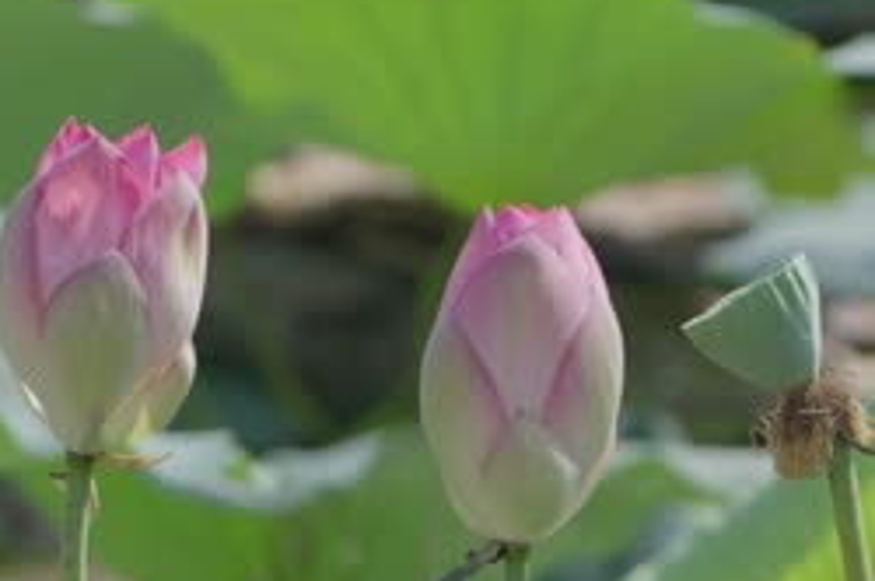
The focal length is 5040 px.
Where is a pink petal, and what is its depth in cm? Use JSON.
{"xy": [169, 260], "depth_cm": 158.6}
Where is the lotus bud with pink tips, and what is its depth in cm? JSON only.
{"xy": [103, 285], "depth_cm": 157.1}
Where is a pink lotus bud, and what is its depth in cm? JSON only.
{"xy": [523, 376], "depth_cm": 157.3}
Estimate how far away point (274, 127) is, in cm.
310.8
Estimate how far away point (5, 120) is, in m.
3.05
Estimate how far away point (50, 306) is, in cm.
158.1
